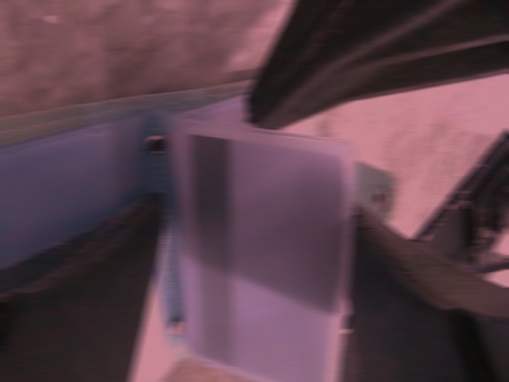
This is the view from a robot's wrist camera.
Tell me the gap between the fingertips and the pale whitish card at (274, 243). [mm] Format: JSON {"value_mm": 19}
